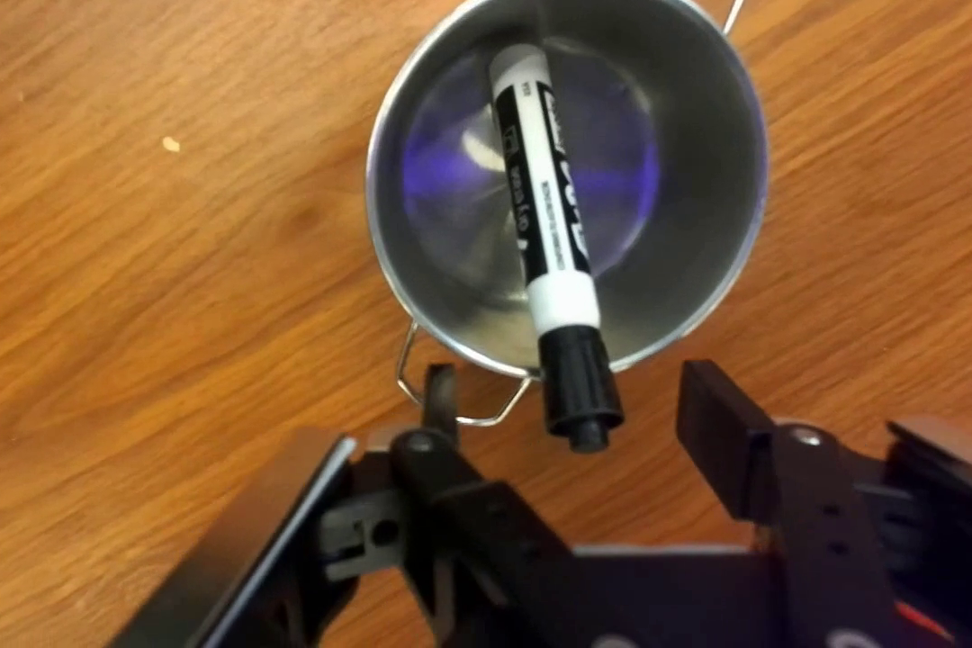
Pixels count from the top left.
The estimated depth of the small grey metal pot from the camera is 17.6 centimetres.
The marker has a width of 1.6 centimetres.
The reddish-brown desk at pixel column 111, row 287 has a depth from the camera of 23.5 centimetres.
